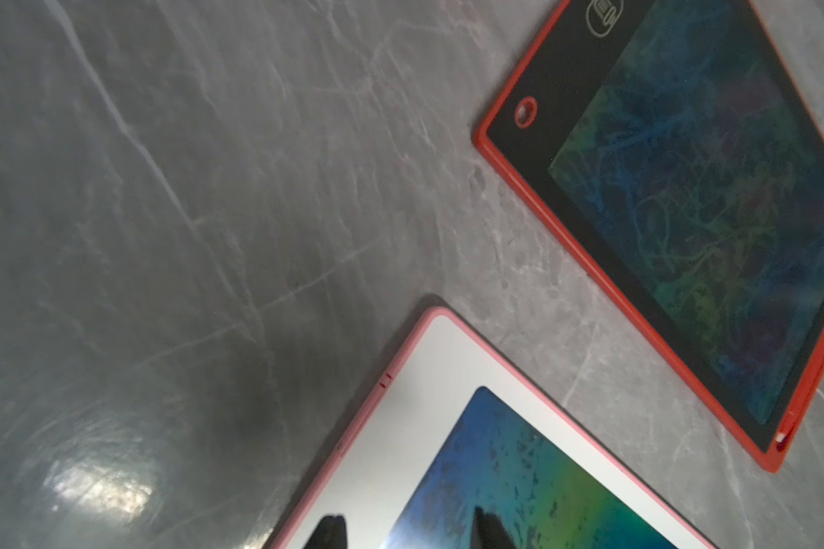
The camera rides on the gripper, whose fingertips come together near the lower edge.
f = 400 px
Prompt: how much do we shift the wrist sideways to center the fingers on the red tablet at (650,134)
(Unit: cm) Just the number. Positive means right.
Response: +9.3

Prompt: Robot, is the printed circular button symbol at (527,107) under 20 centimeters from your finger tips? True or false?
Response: true

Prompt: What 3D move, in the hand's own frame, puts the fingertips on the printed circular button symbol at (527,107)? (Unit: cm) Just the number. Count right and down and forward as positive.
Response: +3.7, -8.3, +9.5

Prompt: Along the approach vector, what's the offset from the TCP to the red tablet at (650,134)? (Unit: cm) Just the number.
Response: 11.3

